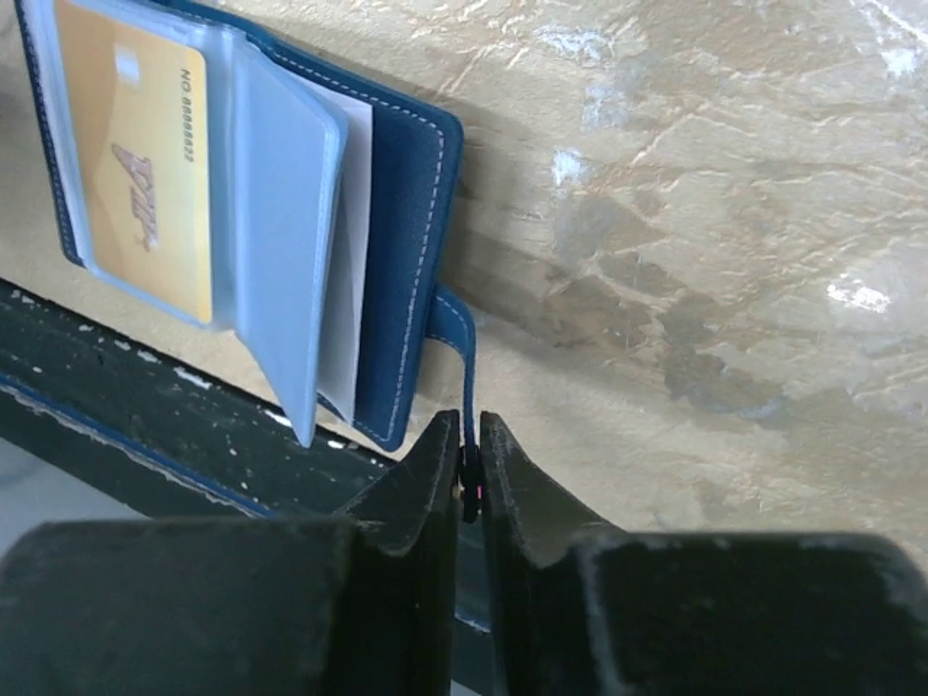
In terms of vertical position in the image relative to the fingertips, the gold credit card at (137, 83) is further up.
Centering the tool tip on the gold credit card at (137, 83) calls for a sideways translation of 0.092m left.
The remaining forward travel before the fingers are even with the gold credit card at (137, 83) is 0.075m.
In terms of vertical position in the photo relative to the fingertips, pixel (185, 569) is further down.
